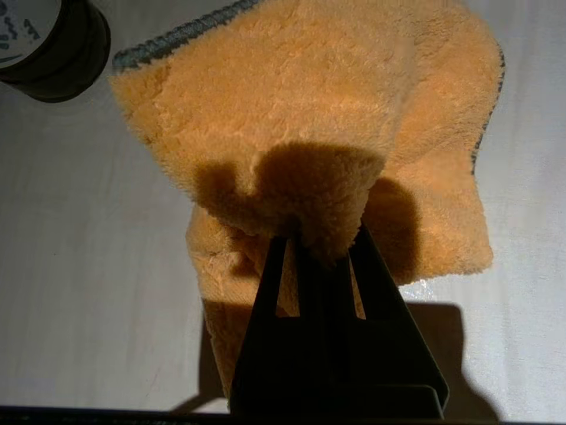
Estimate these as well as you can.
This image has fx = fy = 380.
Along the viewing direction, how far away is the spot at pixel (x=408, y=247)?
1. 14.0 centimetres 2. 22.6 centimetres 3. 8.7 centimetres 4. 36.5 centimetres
1

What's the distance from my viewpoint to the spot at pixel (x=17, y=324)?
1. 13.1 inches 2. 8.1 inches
2

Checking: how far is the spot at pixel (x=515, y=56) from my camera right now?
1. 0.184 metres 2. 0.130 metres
1

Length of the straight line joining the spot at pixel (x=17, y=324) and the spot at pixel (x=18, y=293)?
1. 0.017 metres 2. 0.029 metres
1

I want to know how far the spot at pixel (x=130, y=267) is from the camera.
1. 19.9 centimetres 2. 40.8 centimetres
1

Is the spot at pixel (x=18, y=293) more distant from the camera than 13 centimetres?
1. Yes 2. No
1

